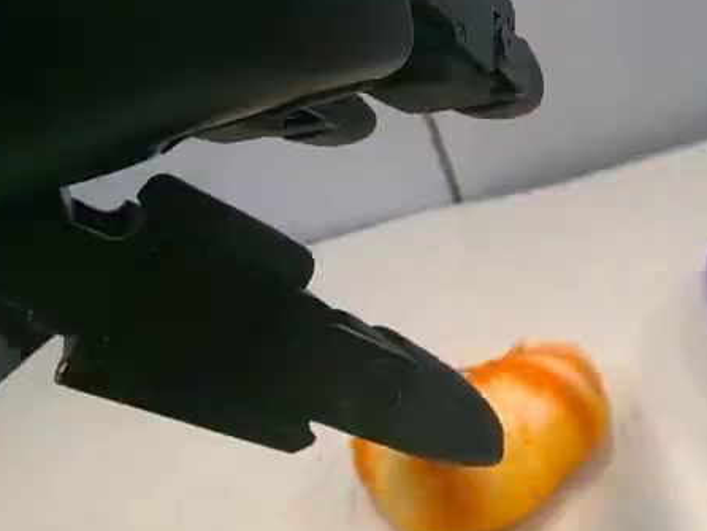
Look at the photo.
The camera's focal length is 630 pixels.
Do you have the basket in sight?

Nope.

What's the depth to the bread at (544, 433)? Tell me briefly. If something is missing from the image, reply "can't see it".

Somewhere near 22.8 centimetres.

